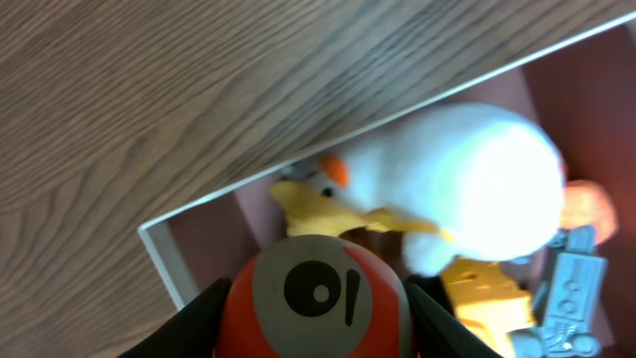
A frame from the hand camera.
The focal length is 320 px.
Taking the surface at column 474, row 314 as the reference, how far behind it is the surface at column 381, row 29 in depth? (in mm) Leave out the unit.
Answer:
37
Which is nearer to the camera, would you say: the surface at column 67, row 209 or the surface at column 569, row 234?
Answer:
surface at column 569, row 234
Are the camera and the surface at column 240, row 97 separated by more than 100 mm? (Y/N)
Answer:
Y
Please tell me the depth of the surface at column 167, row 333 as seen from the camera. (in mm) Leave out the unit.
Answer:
62
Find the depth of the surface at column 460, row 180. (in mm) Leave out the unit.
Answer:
132
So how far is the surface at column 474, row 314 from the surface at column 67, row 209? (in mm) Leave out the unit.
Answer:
274
